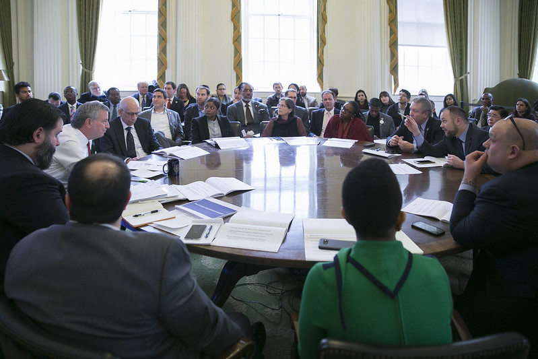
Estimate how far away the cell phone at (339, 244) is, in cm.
153.4
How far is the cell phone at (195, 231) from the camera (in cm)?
170.3
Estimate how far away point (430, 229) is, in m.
1.738
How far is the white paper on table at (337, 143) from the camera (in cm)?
429.7
